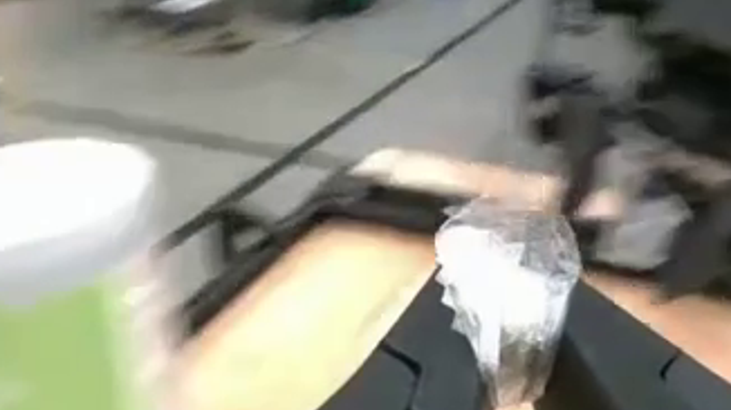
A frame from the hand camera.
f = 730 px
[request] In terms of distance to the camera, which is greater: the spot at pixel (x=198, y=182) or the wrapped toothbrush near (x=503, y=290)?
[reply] That's the spot at pixel (x=198, y=182).
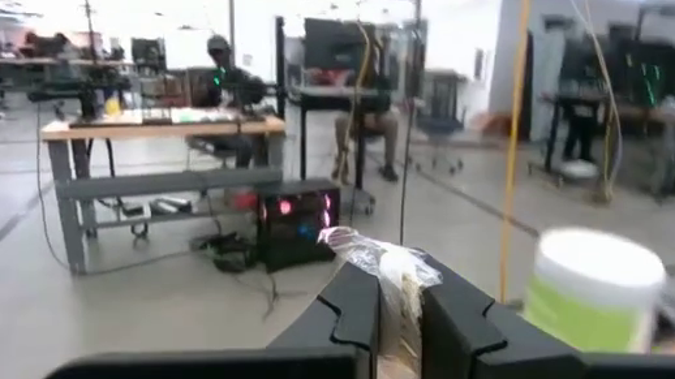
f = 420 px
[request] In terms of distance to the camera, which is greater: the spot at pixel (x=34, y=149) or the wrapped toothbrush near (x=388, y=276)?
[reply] That's the spot at pixel (x=34, y=149).
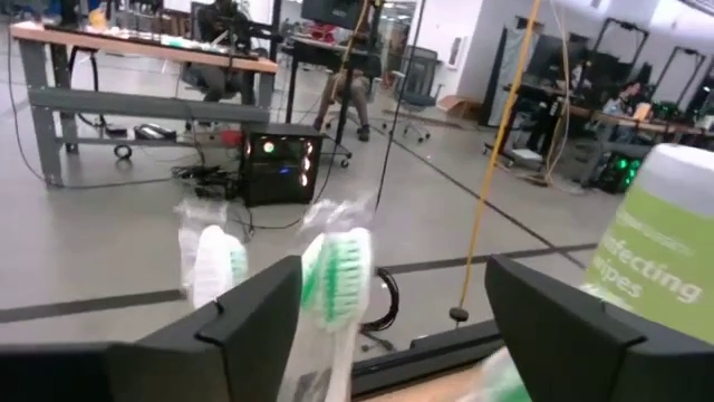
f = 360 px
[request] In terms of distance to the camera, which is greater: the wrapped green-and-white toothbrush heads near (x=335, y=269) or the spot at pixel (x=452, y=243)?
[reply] That's the spot at pixel (x=452, y=243).
